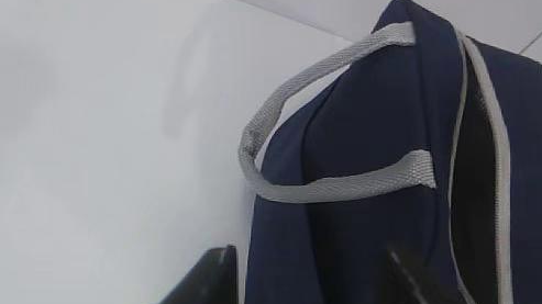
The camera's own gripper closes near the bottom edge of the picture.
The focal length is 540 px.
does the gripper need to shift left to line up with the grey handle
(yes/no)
no

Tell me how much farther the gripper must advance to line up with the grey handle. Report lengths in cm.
14.0 cm

